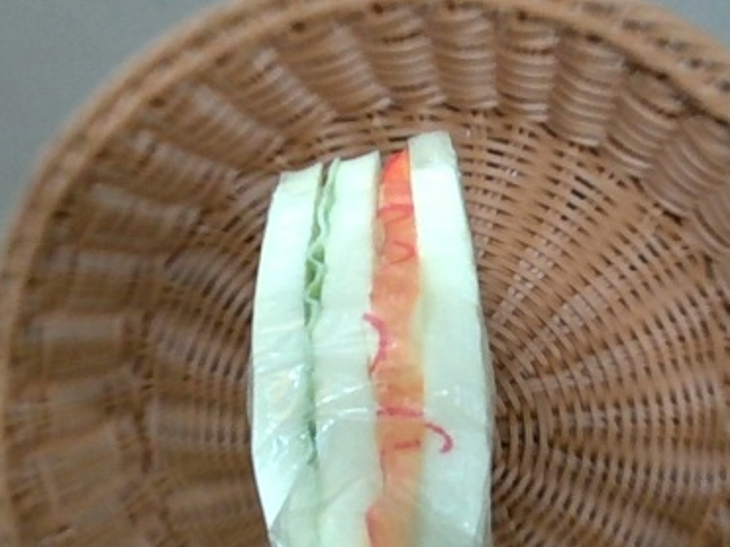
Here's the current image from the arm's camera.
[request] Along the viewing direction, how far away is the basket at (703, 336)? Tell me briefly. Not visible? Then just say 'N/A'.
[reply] About 25.0 cm.
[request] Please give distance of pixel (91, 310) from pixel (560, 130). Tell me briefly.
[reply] Just about 17.0 cm.
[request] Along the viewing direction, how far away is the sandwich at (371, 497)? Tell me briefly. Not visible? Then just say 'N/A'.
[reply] Maybe 13.3 cm.
